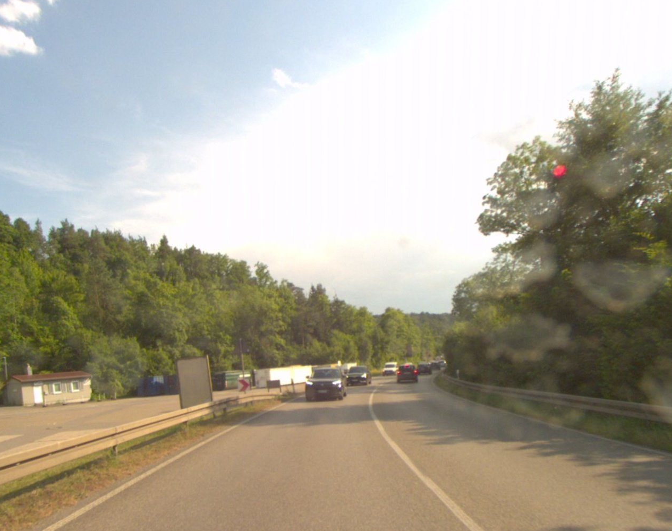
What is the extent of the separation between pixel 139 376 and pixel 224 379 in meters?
12.2

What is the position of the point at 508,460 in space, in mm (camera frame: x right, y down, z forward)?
(2954, 3346, 8063)

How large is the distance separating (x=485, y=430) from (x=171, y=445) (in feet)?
25.1

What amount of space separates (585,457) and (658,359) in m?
4.46

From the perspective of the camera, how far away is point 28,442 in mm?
18303

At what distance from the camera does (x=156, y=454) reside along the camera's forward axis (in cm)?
899

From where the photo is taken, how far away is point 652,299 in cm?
1325

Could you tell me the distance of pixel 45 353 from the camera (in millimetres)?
62177

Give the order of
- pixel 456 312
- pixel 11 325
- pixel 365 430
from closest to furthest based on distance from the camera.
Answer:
pixel 365 430 → pixel 11 325 → pixel 456 312

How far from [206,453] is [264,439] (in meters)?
2.08

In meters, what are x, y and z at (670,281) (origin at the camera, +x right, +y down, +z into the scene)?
(8.31, 0.55, 13.10)

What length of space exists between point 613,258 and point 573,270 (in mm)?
1314

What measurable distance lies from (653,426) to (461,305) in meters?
69.0

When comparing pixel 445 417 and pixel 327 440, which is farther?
pixel 445 417

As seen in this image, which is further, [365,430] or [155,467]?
[365,430]

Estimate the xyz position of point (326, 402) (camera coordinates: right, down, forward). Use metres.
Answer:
(-0.50, 6.60, 22.67)

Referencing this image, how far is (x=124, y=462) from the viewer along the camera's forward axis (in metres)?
8.20

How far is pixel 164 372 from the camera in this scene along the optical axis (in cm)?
6766

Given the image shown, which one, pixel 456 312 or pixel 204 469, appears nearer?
pixel 204 469

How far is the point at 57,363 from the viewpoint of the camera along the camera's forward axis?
6282cm

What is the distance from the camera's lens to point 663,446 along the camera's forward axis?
8.60 m

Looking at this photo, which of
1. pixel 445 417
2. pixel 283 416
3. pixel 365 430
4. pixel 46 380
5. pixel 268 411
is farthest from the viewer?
pixel 46 380

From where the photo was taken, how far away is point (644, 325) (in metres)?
12.2
